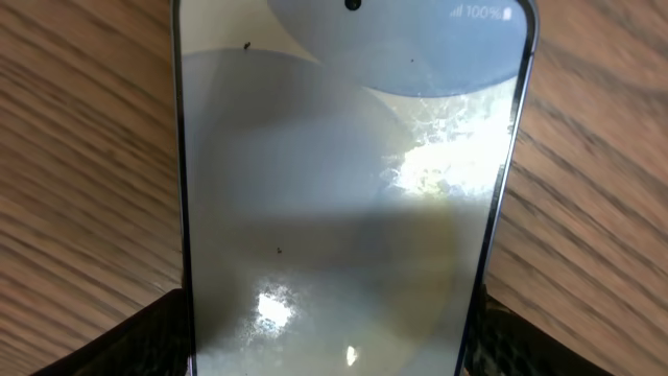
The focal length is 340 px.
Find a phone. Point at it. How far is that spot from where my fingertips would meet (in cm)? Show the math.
Where the fingertips would meet: at (331, 308), depth ≈ 9.5 cm
Phone: at (351, 97), depth ≈ 7.1 cm
Ahead = object depth − fingertip depth = 7.1 − 9.5 = -2.4 cm
Right of the fingertips ≈ 0.4 cm
Down from the fingertips ≈ -5.3 cm
Distance = √(ahead² + right² + down²) = √((-2.4)² + 0.4² + (-5.3)²) = 5.8 cm
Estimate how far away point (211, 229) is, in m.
0.081
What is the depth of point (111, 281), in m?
0.099
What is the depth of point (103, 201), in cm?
9.2
